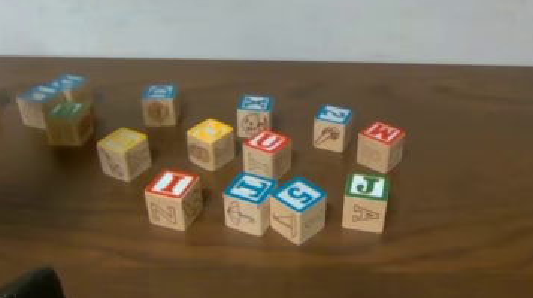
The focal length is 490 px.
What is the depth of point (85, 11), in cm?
59.2
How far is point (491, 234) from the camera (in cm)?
34.9
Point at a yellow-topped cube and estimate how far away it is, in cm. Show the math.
Location: (209, 137)
Opposite edges: (210, 119), (210, 170)
Apparent size = 170 - 119 = 51 px
Actual size ~ 4.3 cm
Depth = focal length * actual size / apparent size = 490 * 4.3 / 51 = 41.3 cm
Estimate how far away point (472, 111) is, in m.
0.51
